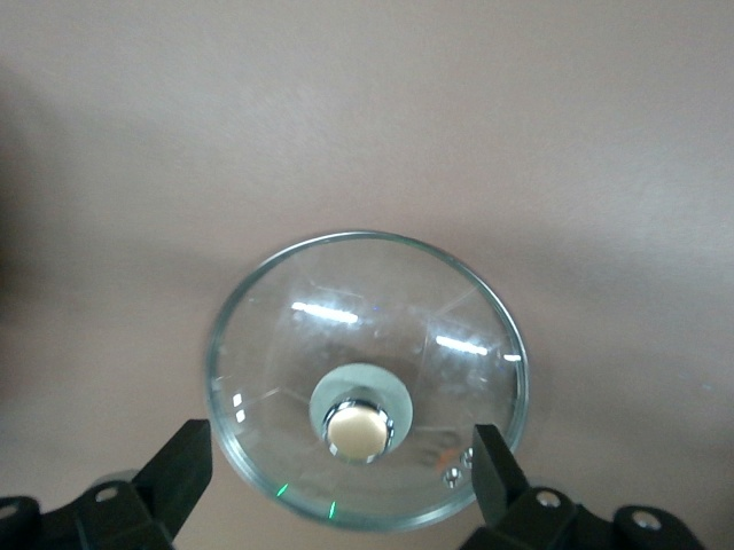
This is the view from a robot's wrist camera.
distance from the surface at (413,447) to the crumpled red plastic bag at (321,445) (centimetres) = Can't see any crumpled red plastic bag
